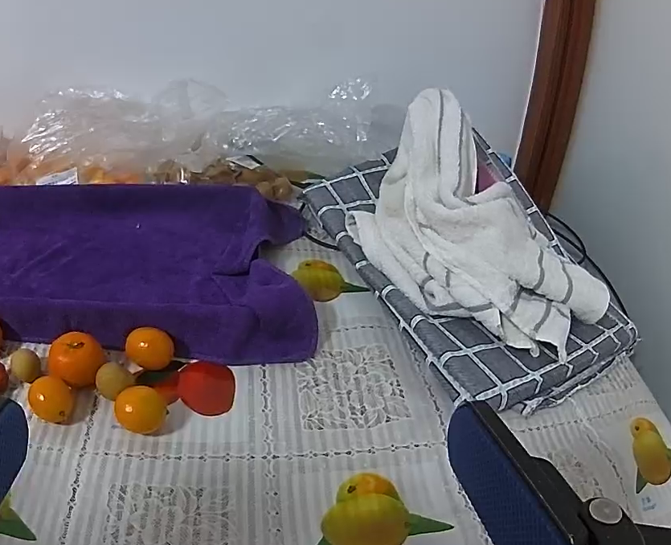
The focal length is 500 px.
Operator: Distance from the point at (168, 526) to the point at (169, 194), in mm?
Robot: 358 millimeters
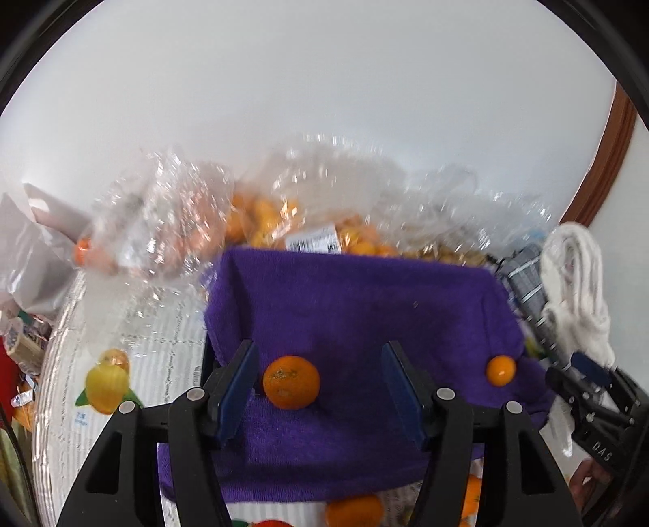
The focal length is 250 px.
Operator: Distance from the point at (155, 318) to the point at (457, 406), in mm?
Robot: 247 millimeters
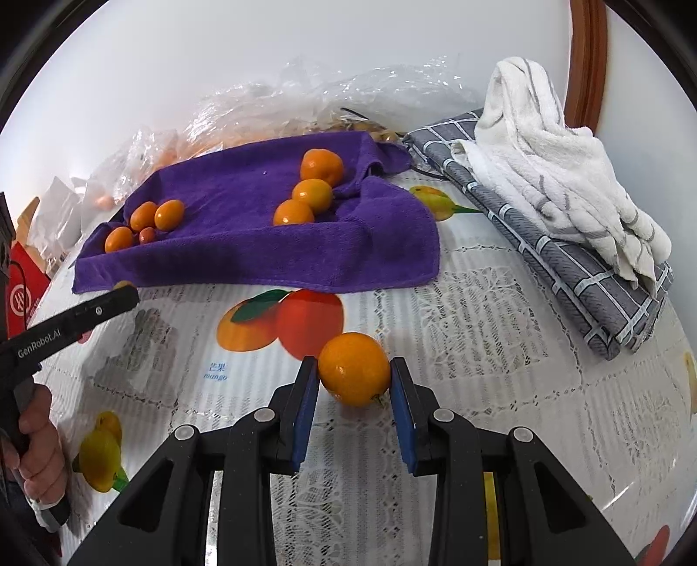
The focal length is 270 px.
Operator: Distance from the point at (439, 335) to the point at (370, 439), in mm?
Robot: 69 millimeters
